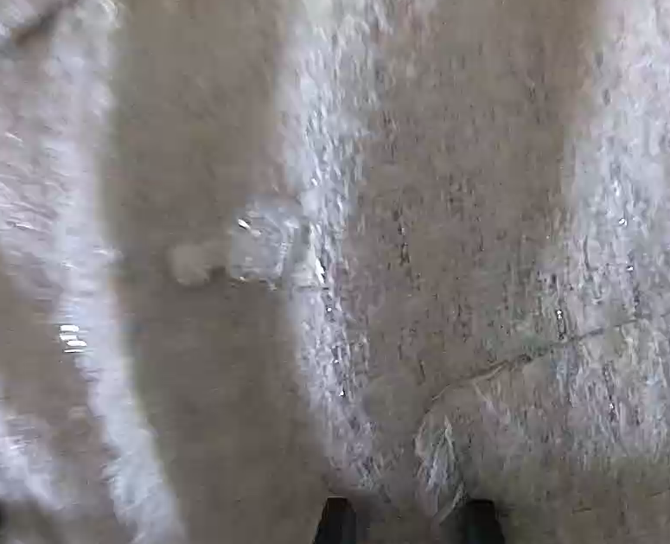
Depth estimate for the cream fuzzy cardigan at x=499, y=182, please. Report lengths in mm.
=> 94
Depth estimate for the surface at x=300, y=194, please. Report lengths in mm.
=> 108
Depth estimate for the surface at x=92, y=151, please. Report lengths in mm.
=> 140
